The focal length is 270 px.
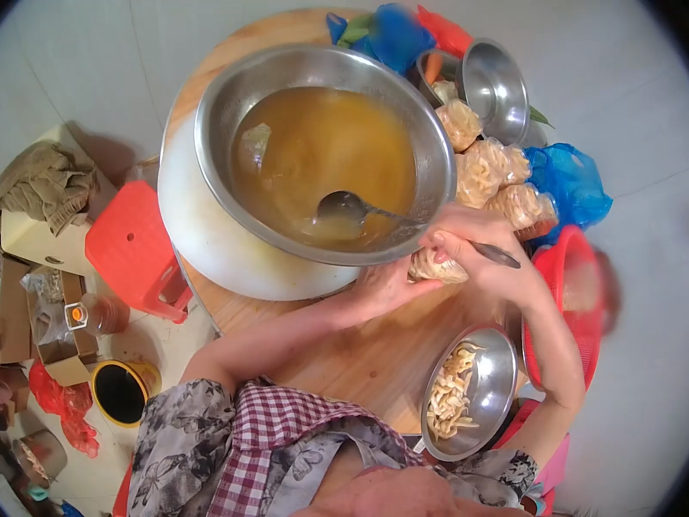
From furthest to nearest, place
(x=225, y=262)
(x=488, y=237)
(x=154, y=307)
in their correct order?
(x=154, y=307), (x=225, y=262), (x=488, y=237)

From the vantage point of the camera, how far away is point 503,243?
0.200 meters

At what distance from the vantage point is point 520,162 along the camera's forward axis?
18.81 inches

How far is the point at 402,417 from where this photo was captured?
427 millimetres

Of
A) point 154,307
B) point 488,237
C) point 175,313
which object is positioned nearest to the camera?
point 488,237

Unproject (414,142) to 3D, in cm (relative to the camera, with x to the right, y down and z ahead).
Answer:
(12.9, -21.2, 44.2)

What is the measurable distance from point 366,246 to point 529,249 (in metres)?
0.569

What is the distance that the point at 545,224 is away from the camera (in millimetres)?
506

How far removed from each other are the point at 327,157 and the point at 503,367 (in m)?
0.557

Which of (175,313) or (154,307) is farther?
(175,313)

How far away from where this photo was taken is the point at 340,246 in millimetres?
381

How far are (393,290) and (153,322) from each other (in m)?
1.041

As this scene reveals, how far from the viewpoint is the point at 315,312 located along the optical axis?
369 mm

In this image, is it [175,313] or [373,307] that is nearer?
[373,307]

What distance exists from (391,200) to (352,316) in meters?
0.205

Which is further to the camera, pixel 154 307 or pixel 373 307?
pixel 154 307

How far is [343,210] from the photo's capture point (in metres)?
0.366

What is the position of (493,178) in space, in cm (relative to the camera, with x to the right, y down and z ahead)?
(27.5, -14.8, 41.6)

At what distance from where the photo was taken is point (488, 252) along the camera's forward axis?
216mm

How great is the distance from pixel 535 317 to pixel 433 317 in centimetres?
27.1

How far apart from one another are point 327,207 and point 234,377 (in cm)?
26.2

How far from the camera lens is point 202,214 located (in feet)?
1.122

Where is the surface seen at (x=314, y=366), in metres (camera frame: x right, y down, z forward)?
(-0.045, 0.171, 0.394)
